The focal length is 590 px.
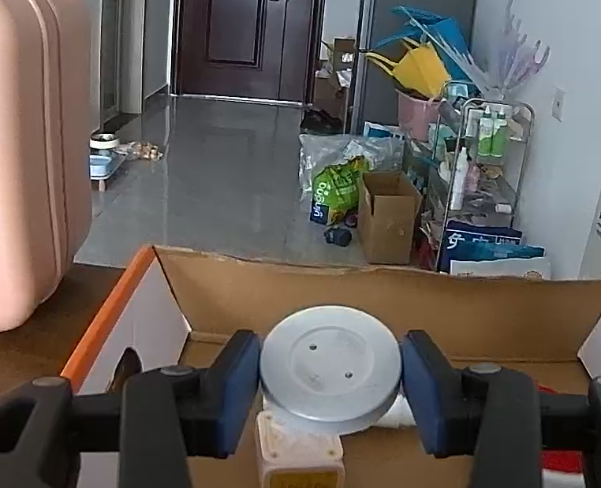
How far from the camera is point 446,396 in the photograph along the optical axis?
0.10 meters

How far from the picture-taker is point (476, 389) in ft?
0.34

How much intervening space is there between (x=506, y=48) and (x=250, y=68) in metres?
2.70

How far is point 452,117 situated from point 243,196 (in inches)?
46.81

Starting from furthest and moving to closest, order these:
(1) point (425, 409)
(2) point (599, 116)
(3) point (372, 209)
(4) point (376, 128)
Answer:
(4) point (376, 128), (3) point (372, 209), (2) point (599, 116), (1) point (425, 409)

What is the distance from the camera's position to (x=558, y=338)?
0.39 meters

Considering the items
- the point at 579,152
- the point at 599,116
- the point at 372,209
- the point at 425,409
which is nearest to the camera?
the point at 425,409

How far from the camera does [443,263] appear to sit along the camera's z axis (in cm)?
181.8

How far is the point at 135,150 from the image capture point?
10.078 ft

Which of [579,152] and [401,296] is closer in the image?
[401,296]

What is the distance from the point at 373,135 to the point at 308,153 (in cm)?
32.8

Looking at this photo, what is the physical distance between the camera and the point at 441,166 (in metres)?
2.05

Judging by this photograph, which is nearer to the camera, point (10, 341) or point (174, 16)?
point (10, 341)

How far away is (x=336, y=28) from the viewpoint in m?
4.29

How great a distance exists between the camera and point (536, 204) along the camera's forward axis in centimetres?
175.2

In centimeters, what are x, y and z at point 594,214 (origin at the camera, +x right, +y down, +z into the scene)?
(72.7, -6.4, 133.7)

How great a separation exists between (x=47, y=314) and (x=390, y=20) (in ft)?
8.38

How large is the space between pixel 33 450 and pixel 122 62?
3905 mm

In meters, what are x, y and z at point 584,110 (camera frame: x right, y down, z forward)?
(0.773, -0.355, 1.446)

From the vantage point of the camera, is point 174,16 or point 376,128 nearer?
point 376,128

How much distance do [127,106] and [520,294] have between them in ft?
12.22

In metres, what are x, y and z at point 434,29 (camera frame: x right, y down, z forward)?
(0.552, -0.883, 2.282)

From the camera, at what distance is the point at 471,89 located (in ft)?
6.79
